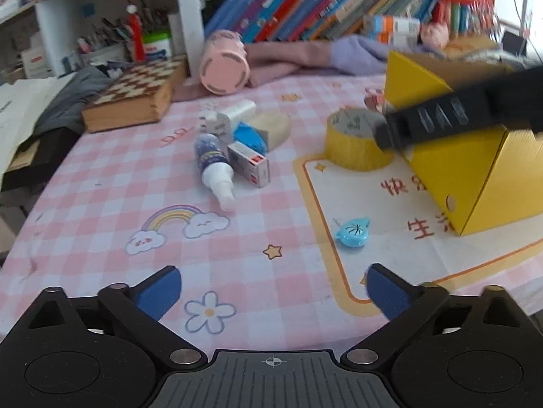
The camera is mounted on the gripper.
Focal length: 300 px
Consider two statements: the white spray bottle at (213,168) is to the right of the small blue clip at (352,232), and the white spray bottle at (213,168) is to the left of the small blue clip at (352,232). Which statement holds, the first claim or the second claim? The second claim
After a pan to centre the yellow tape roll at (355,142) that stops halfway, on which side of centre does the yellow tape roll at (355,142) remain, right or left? Right
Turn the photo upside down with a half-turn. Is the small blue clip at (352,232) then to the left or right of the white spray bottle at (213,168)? Left
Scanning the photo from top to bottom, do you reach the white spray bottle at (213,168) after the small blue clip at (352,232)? No
